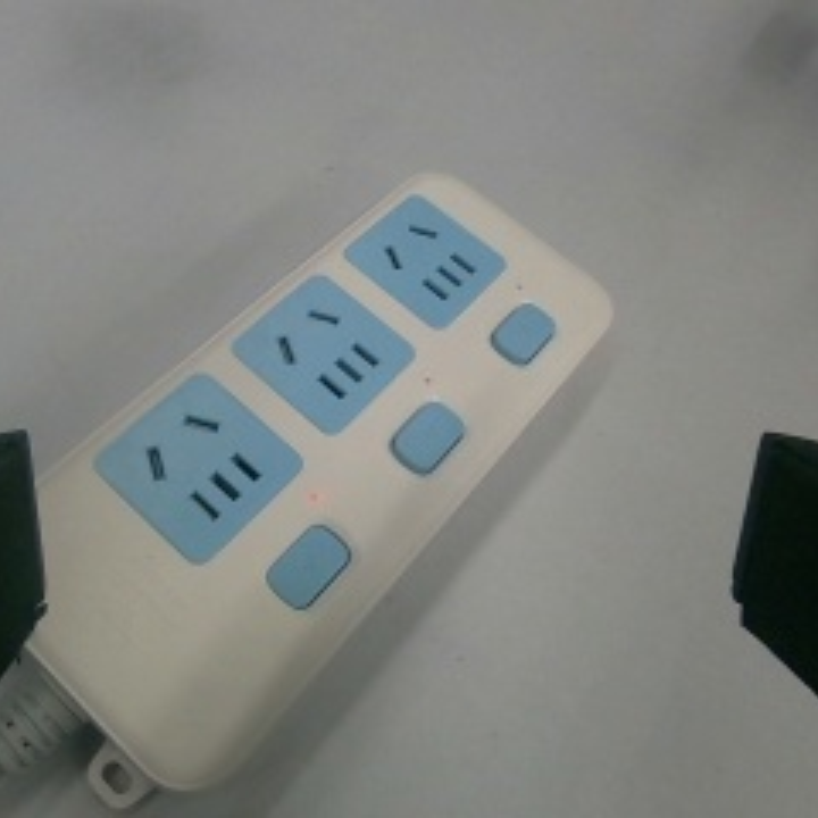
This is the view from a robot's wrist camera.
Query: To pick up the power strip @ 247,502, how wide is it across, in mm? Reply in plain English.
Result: Something like 70 mm.
